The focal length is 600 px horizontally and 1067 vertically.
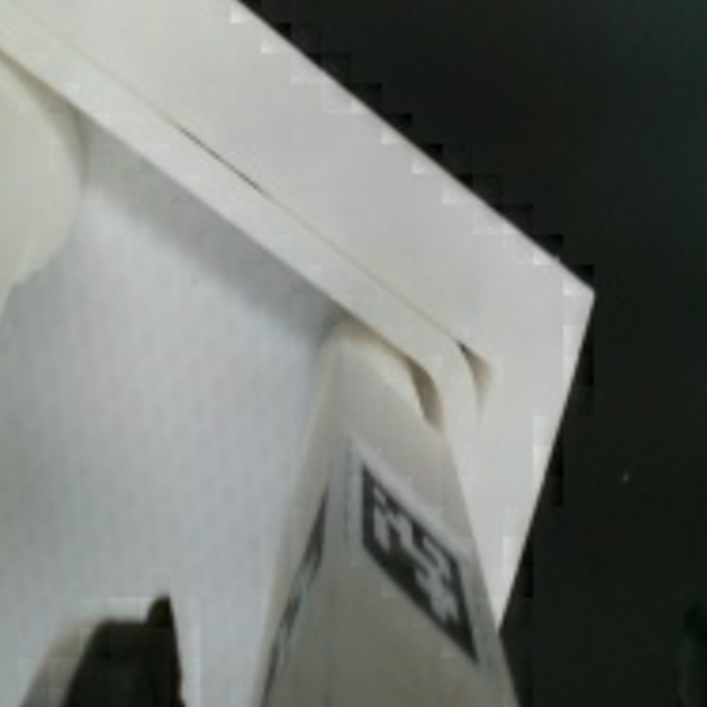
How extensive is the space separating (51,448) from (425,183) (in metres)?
0.12

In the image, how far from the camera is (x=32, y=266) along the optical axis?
154 millimetres

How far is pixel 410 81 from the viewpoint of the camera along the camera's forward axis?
171 mm

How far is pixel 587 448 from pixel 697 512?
4.1cm

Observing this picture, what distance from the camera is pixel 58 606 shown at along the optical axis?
0.623ft

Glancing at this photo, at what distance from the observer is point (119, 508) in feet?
0.61

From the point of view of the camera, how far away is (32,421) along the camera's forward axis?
0.594 feet

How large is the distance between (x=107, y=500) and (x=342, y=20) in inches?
4.19

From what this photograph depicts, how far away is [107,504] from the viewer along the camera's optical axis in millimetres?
185

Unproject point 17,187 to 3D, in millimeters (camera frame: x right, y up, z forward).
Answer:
(-74, 21, 137)

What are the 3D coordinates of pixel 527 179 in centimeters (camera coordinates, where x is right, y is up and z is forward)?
(5.2, 2.9, 17.6)

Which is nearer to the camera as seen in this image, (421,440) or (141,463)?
(421,440)

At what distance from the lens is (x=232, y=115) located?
0.15 meters

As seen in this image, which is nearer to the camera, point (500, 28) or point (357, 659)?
point (357, 659)

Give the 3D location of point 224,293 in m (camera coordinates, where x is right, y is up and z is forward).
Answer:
(-0.038, 0.010, 0.177)

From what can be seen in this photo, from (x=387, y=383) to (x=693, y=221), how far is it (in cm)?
10.3

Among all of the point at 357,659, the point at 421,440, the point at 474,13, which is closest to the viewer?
the point at 357,659

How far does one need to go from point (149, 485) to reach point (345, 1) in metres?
0.10

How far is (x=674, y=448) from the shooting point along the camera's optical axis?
189mm

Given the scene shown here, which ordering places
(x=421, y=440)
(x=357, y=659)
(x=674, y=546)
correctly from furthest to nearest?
(x=674, y=546), (x=421, y=440), (x=357, y=659)

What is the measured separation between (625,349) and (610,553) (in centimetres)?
3.9

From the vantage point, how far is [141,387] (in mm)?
181

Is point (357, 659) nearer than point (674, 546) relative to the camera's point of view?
Yes
